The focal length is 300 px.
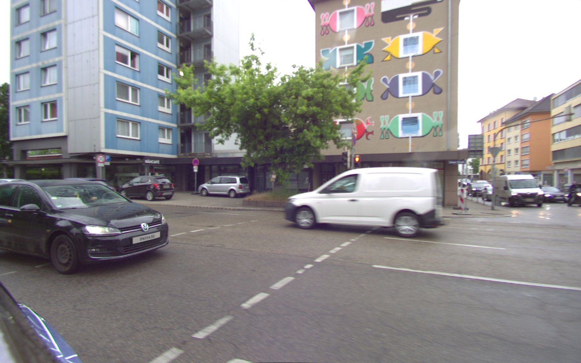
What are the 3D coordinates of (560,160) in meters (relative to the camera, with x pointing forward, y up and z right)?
(50.23, 3.20, 45.63)

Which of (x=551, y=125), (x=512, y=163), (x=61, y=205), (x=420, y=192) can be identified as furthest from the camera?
(x=512, y=163)

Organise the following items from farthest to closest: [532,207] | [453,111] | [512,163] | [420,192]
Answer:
[512,163] > [532,207] > [453,111] > [420,192]

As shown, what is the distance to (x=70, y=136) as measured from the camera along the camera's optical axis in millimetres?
23192

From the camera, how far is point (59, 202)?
6407 millimetres

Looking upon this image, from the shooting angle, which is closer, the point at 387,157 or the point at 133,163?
the point at 387,157

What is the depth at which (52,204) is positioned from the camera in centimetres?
635

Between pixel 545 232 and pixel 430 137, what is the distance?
13190 mm

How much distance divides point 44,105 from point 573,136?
69106 mm

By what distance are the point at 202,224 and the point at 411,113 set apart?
57.8 feet

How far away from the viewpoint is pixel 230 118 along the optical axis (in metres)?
17.5

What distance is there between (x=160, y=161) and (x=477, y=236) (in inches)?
992

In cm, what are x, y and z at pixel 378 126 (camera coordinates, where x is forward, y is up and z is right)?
(2232, 386, 684)

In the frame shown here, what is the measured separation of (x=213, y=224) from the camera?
969 cm

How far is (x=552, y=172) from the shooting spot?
2429 inches

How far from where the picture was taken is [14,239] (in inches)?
201

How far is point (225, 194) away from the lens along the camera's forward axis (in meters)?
23.5

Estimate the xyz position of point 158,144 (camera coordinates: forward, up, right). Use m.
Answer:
(26.71, 3.11, -11.33)

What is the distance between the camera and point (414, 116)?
21.4 m

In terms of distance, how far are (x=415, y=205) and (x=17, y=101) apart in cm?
3261

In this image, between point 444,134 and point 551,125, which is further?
point 551,125

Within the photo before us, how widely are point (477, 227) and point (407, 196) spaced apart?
1.65 meters

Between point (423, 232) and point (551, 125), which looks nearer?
point (423, 232)
